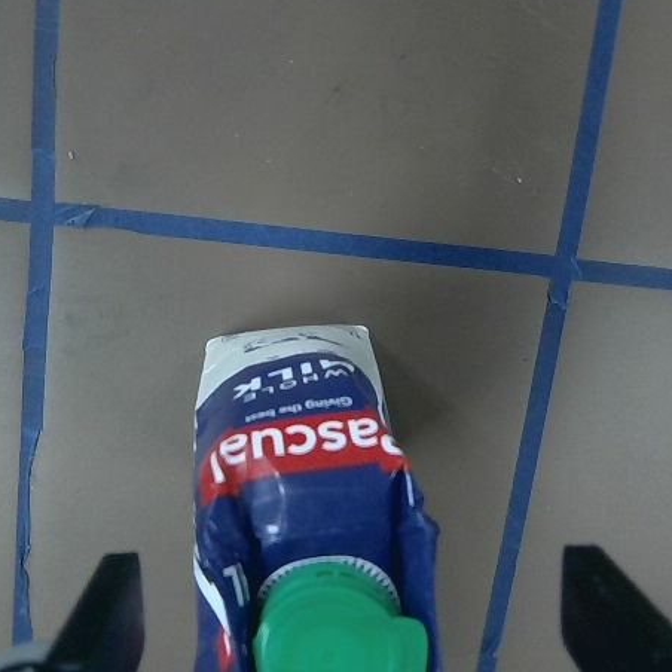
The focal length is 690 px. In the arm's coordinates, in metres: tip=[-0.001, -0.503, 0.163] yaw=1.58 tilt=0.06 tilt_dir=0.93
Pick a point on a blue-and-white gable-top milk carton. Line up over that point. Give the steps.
Blue-and-white gable-top milk carton: pixel (302, 457)
Spot straight below the gripper: (347, 565)
Error right in the picture ≈ -0.010 m
Error up in the picture ≈ 0.027 m
Picture right, in the arm's axes = (cos(yaw), sin(yaw)) = (cos(1.58), sin(1.58)) = (-0.009, 1.000)
Picture up, in the arm's axes = (-sin(yaw), cos(yaw)) = (-1.000, -0.009)
Move = error right * picture right + error up * picture up = -0.010 * (-0.009, 1.000) + 0.027 * (-1.000, -0.009) = (-0.027, -0.010) m
New position = tip + move = (-0.001, -0.503) + (-0.027, -0.010) = (-0.028, -0.513) m
Length of the move = sqrt((-0.027)^2 + (-0.010)^2) = 0.029 m
Lined up to begin with (within 0.02 m)? 0.029 >= 0.02, so no
